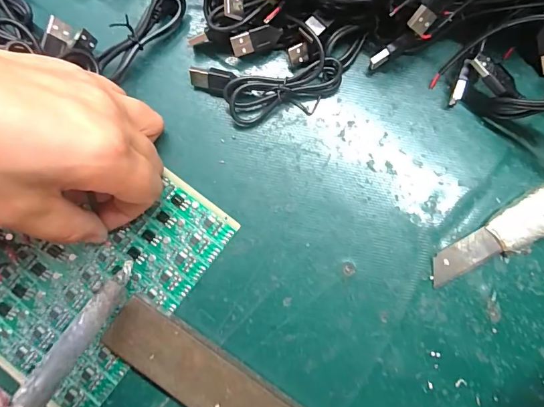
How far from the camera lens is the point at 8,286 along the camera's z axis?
0.229m

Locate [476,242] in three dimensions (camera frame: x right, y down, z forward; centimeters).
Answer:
(12.4, 2.3, 22.1)

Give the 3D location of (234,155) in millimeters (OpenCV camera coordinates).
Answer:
(-24, -31, 239)

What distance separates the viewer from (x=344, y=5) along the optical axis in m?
0.225

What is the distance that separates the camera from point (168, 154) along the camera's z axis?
0.795 ft

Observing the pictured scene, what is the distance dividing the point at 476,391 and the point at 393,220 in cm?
10.8

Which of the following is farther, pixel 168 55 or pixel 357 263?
pixel 168 55

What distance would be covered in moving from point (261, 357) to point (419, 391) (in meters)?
0.092

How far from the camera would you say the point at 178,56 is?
25.0cm

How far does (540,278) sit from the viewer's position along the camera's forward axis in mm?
220

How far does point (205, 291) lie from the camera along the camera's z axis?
0.227 metres

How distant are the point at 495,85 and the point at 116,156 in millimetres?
214

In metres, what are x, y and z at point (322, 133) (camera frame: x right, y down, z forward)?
(0.033, -0.045, 0.239)

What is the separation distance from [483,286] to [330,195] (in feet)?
0.349

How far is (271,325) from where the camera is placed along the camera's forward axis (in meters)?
0.224

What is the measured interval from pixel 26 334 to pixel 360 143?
228 millimetres

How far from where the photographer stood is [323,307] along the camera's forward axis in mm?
224

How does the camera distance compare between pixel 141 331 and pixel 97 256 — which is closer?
pixel 141 331

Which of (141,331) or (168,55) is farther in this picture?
(168,55)

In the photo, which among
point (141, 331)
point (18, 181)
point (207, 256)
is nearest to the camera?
point (18, 181)

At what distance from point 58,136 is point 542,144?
0.896 ft

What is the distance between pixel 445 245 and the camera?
0.223 m

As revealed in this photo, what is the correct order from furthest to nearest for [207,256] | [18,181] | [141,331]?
1. [207,256]
2. [141,331]
3. [18,181]
